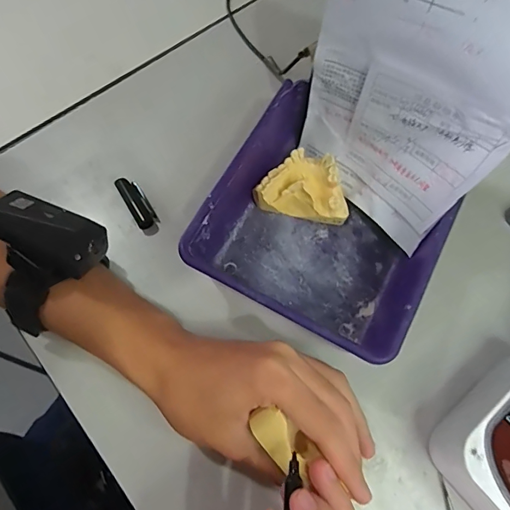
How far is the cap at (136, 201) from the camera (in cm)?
35.0
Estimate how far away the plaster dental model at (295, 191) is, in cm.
34.2
